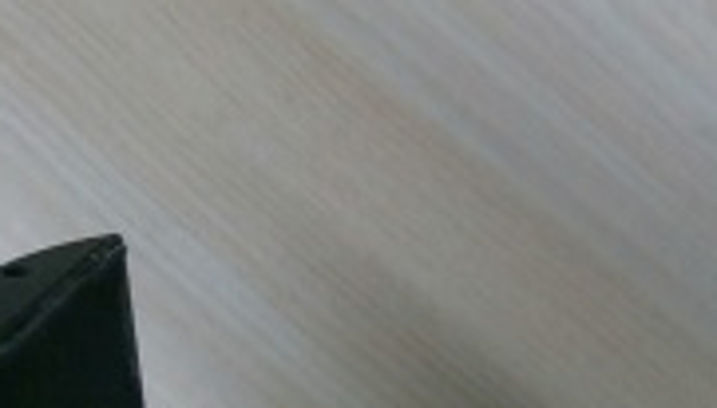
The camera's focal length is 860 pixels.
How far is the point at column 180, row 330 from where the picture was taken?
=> 161 millimeters.
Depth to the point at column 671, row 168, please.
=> 157 millimeters.
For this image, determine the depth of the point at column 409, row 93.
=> 165 millimeters.
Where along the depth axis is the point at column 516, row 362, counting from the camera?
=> 154 millimeters.
